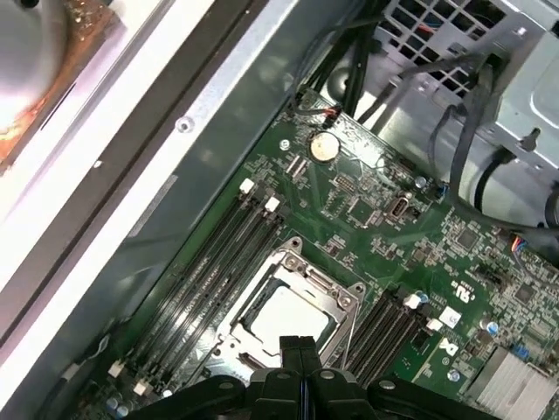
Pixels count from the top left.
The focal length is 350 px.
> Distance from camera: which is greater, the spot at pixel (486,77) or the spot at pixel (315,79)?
The spot at pixel (315,79)
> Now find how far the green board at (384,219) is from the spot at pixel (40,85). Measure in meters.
About 0.267 m
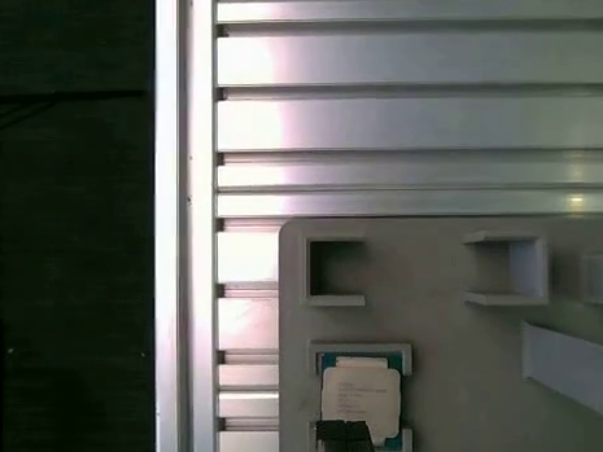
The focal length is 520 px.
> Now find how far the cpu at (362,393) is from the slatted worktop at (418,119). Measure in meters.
About 0.164 m
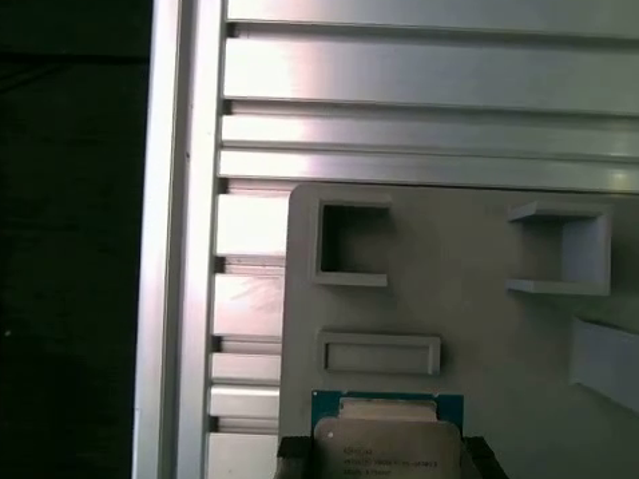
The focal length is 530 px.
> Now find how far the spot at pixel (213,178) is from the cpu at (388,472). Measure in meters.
About 0.172 m
